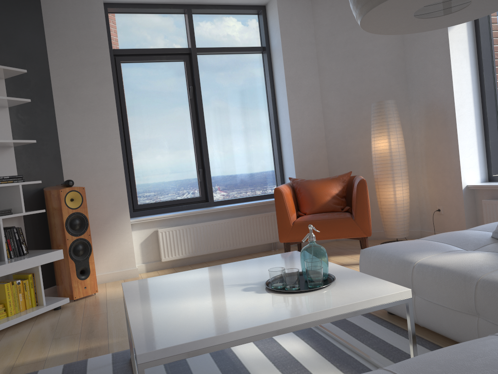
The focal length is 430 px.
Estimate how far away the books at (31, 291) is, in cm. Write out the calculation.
Edges: (27, 273), (32, 307)
Physical size ≈ 28.5 cm
Size in pixels = √((32 - 27)² + (307 - 273)²) = 34 px
Depth = focal length · physical size / size in pixels = 430 · 28.5 / 34 = 360.4 cm
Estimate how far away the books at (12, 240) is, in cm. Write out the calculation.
Edges: (6, 227), (16, 257)
Physical size ≈ 25.8 cm
Size in pixels = √((16 - 6)² + (257 - 227)²) = 32 px
Depth = focal length · physical size / size in pixels = 430 · 25.8 / 32 = 346.7 cm
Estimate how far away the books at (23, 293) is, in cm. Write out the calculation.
Edges: (24, 279), (24, 309)
Physical size ≈ 24.7 cm
Size in pixels = 309 - 279 = 30 px
Depth = focal length · physical size / size in pixels = 430 · 24.7 / 30 = 354.0 cm
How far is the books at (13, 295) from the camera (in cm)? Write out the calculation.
Edges: (5, 281), (19, 312)
Physical size ≈ 27.4 cm
Size in pixels = √((19 - 5)² + (312 - 281)²) = 34 px
Depth = focal length · physical size / size in pixels = 430 · 27.4 / 34 = 346.5 cm
